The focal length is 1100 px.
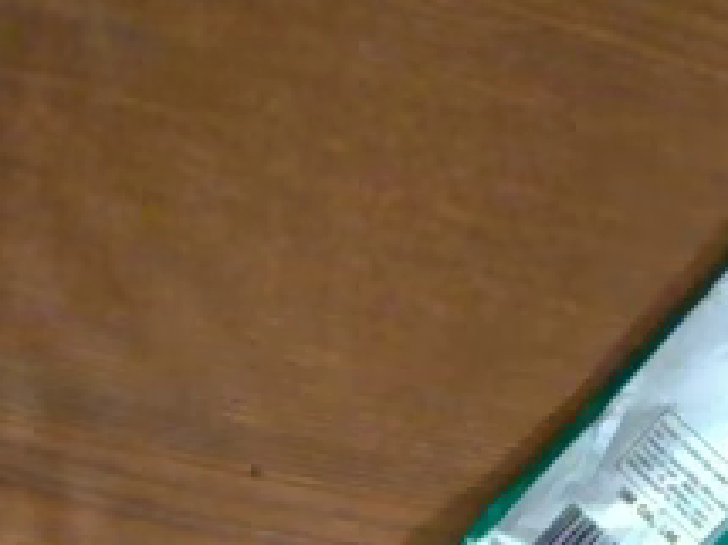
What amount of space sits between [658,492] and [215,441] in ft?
0.432

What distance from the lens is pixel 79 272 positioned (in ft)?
1.128

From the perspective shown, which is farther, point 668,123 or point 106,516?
point 106,516

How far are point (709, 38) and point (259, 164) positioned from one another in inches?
5.42

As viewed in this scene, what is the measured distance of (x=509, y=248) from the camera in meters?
0.324

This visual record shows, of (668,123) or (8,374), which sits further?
(8,374)

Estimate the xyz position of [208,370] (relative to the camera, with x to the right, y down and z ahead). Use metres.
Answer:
(-0.044, 0.029, 0.339)

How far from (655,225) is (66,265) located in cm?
17.4

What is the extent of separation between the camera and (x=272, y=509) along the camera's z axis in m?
0.338

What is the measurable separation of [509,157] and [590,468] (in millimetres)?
95

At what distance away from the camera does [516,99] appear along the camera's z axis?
0.322m

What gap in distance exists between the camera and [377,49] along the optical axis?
32.8 cm

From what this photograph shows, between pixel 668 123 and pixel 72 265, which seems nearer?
pixel 668 123

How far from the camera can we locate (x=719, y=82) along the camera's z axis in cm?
31.3

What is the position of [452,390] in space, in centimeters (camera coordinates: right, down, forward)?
(2.7, 3.5, 32.9)

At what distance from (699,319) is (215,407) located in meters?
0.145

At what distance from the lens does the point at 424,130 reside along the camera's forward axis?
1.072ft

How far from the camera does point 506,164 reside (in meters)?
0.323

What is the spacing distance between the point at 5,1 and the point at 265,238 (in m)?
0.101

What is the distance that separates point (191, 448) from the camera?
0.341 m

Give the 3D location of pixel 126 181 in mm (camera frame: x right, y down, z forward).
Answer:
(-67, -27, 341)
